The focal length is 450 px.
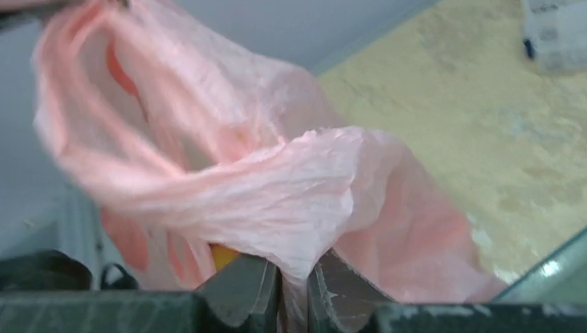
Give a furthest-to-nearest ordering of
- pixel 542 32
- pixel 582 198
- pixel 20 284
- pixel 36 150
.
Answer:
pixel 36 150 > pixel 542 32 > pixel 582 198 > pixel 20 284

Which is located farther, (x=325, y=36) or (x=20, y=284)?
(x=325, y=36)

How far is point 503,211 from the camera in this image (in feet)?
1.154

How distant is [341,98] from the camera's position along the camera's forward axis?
20.49 inches

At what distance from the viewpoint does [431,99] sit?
46.6 centimetres

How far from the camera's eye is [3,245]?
561mm

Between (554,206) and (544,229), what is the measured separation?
0.023 meters

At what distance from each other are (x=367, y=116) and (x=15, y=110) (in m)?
0.389

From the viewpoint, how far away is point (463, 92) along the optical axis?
454 mm

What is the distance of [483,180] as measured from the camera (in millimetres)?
377

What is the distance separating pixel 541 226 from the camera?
33.2 centimetres

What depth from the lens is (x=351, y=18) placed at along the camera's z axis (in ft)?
1.954

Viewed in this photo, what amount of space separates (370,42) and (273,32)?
134mm

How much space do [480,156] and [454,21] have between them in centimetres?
22.8

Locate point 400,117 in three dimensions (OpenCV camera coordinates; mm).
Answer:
(112, -52, 464)

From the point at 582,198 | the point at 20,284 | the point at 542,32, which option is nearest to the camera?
the point at 20,284

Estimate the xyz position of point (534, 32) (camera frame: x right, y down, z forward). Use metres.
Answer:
(0.238, -0.133, 0.431)

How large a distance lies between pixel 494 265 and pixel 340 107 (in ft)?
0.827

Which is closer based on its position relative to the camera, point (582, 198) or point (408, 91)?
point (582, 198)

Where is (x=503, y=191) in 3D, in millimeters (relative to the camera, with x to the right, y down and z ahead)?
(173, 20, 363)

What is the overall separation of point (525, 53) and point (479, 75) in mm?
53

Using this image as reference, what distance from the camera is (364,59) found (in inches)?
21.93

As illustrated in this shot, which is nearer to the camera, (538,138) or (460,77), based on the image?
(538,138)
